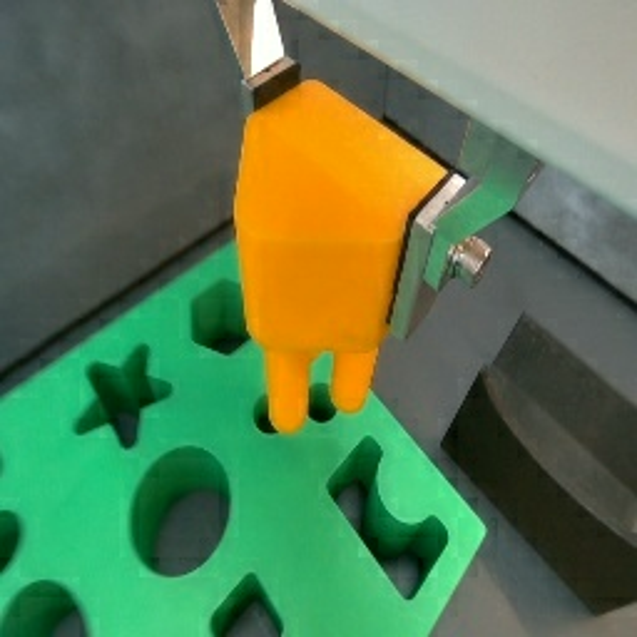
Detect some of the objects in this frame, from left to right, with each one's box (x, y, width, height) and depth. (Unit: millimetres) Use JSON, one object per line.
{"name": "green shape sorting board", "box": [0, 246, 485, 391], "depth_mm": 206}
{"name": "black block", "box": [443, 318, 194, 294], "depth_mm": 286}

